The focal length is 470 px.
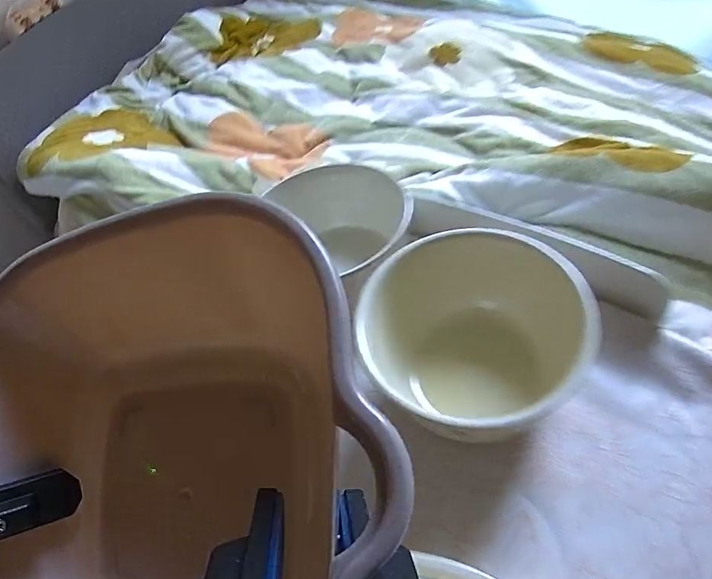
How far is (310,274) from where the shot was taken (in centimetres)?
10.1

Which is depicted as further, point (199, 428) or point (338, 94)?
point (338, 94)

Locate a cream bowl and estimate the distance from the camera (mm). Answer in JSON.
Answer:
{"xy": [475, 339], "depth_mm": 255}

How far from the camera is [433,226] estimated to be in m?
0.308

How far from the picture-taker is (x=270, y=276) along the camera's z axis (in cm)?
12.1

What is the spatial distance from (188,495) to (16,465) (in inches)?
2.68

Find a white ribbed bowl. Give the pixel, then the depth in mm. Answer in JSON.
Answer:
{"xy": [343, 221], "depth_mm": 330}

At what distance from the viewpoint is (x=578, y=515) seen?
18.9 cm

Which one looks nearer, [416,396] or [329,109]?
[416,396]

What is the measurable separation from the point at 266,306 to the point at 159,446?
69 millimetres

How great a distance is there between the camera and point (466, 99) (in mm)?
749

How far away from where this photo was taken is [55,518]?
122 mm

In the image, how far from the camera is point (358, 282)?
0.827 ft

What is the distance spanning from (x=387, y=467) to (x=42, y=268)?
122mm

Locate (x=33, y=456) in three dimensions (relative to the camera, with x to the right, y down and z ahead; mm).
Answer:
(-119, 56, 136)

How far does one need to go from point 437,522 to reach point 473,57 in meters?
0.858

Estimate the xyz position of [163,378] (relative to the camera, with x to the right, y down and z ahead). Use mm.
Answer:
(-69, 31, 158)

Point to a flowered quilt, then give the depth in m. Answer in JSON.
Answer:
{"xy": [496, 93], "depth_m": 0.754}

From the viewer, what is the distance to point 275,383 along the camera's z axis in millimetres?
149

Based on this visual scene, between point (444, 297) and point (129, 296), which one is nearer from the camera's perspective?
point (129, 296)
